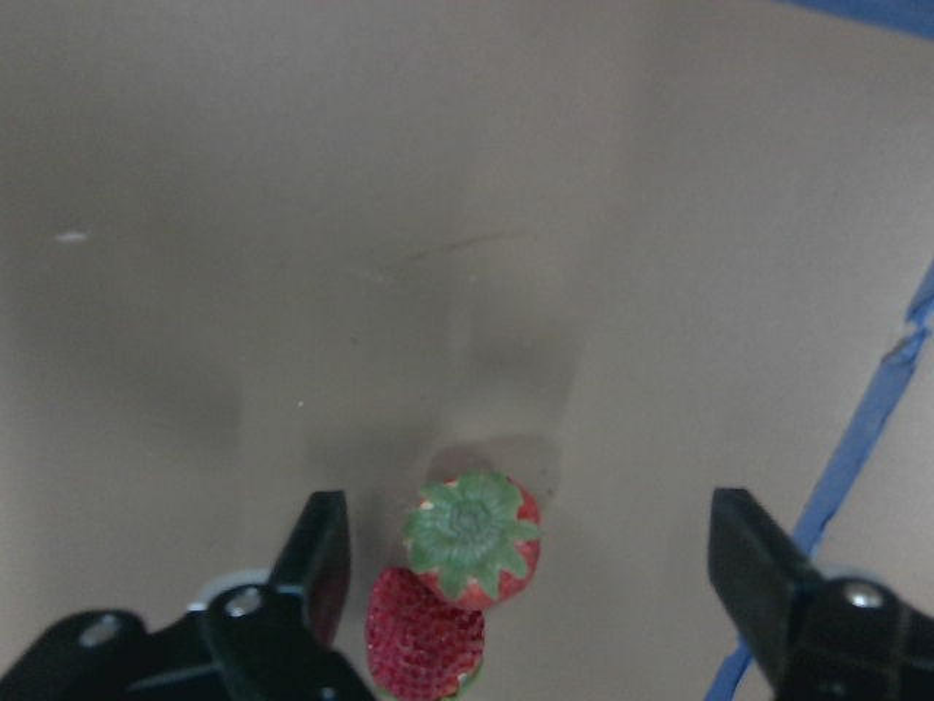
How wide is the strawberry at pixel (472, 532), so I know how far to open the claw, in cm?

3.0

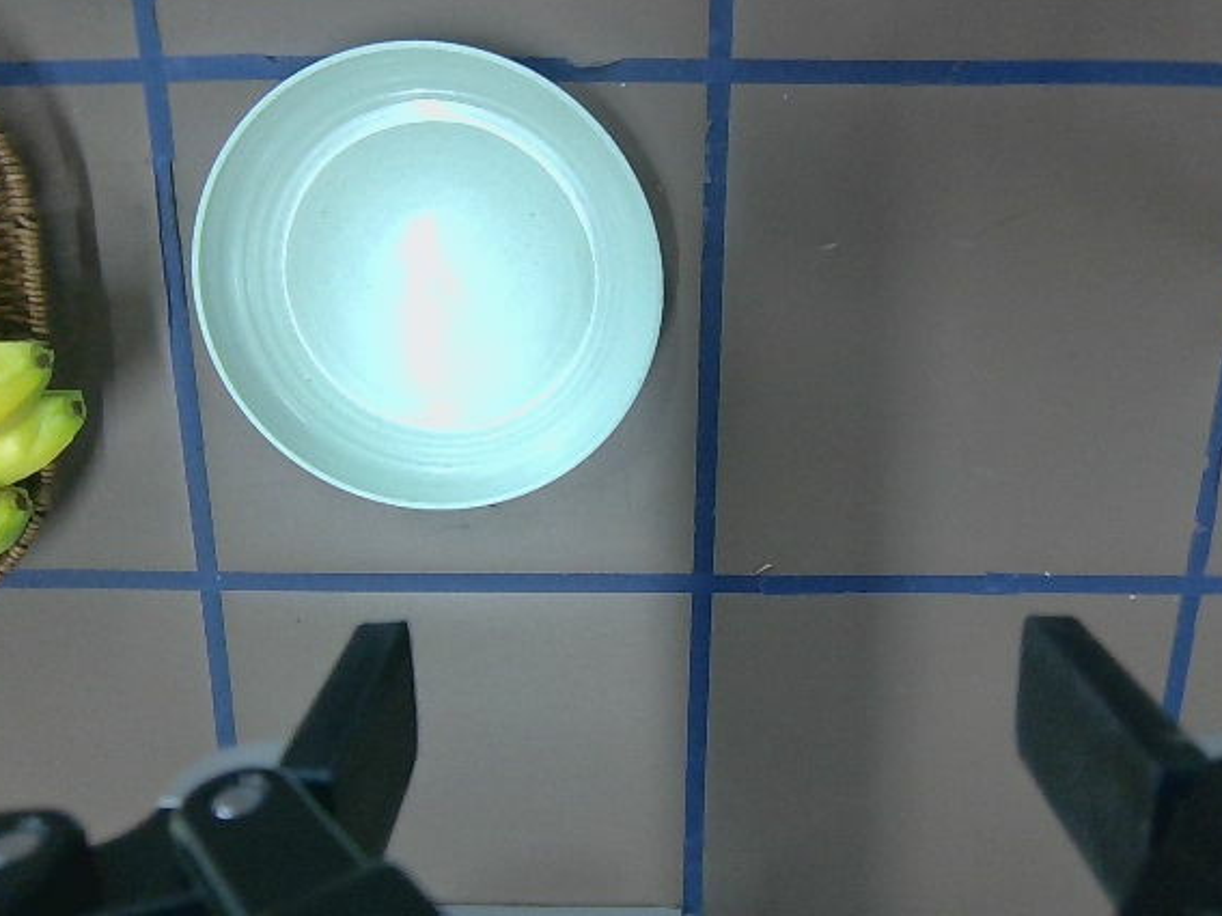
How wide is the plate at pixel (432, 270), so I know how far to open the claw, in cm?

19.6

